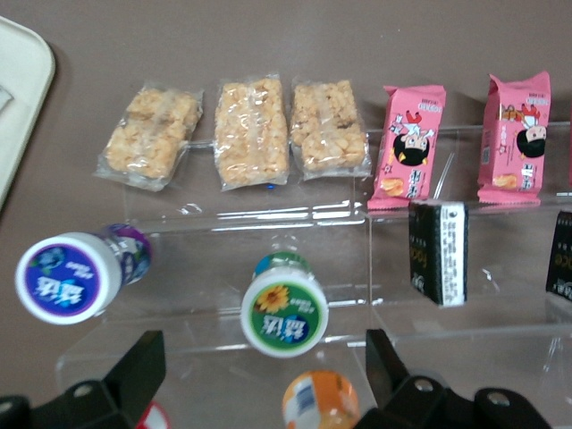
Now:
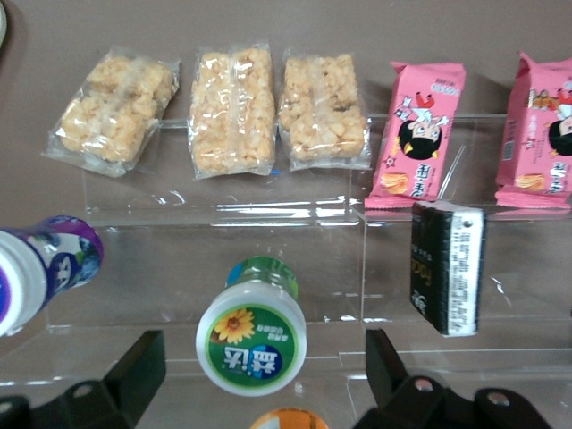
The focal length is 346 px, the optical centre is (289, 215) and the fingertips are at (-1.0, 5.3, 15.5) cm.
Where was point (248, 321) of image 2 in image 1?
[284, 295]
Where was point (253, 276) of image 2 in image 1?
[282, 263]
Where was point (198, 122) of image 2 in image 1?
[223, 142]
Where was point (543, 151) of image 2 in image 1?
[514, 155]
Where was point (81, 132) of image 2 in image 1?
[125, 155]
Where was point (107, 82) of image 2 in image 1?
[144, 111]
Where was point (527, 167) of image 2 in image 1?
[502, 169]
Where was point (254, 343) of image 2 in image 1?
[287, 313]
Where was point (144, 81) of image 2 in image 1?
[175, 109]
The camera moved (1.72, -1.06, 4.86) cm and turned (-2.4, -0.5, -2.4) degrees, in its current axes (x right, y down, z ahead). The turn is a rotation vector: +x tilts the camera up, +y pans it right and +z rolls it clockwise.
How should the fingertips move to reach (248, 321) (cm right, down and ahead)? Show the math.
Same point in image 1: (284, 295)
Lens distortion: small
Without the rotation = (284, 295) rotated by (2.4, 0.5, 2.4) degrees = (284, 280)
Parallax in y = 280 - 321 = -41 px
Pixels from centre = 280 - 215 = 65 px
Depth = (focal length * move down - pixels from centre * move ahead) / parallax = (346 * (-1.06) - 65 * 4.86) / (-41) = (-366.76 - 315.9) / (-41) = -682.66 / (-41) = 16.7 cm
Right of the camera = (x - centre x) * depth / focal length = (248 - 289) * 16.7 / 346 = -2.0 cm
Down from the camera = (y - centre y) * depth / focal length = (321 - 215) * 16.7 / 346 = 5.1 cm
From the fingertips = (right, down, depth) - fingertips = (-2.0, 5.1, 16.7) - (-1.0, 5.3, 15.5) = (-1.0, -0.2, 1.2) cm
Between the fingers? maybe
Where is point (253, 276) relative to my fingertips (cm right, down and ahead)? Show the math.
Same point in image 1: (282, 263)
Lens distortion: small
Without the rotation = (282, 263) rotated by (2.4, 0.5, 2.4) degrees = (283, 248)
Parallax in x = 283 - 253 = 30 px
Pixels from centre = 283 - 289 = -6 px
Depth = (focal length * move right - pixels from centre * move ahead) / parallax = (346 * 1.72 - (-6) * 4.86) / 30 = (595.12 - (-29.16)) / 30 = 624.28 / 30 = 20.8 cm
Right of the camera = (x - centre x) * depth / focal length = (253 - 289) * 20.8 / 346 = -2.2 cm
Down from the camera = (y - centre y) * depth / focal length = (276 - 215) * 20.8 / 346 = 3.7 cm
From the fingertips = (right, down, depth) - fingertips = (-2.2, 3.7, 20.8) - (-1.0, 5.3, 15.5) = (-1.2, -1.6, 5.3) cm
Between the fingers? no
